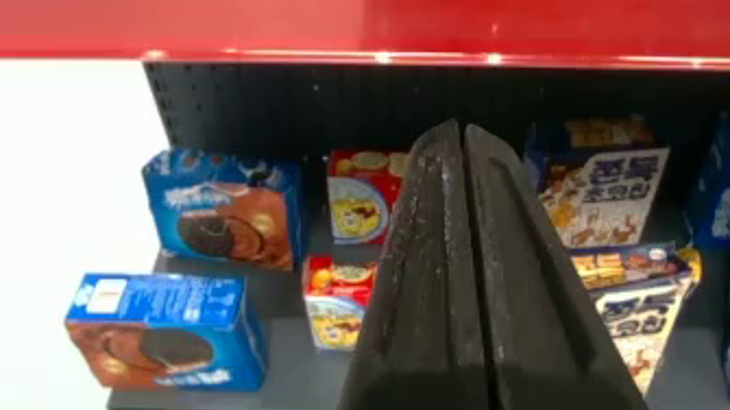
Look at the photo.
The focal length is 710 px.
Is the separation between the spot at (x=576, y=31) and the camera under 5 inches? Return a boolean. false
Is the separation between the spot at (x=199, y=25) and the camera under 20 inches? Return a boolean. true
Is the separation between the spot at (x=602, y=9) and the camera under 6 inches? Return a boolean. false
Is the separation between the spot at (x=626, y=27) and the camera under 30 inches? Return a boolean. true
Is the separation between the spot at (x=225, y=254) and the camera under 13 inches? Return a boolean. false
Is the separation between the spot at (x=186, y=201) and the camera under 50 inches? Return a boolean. true
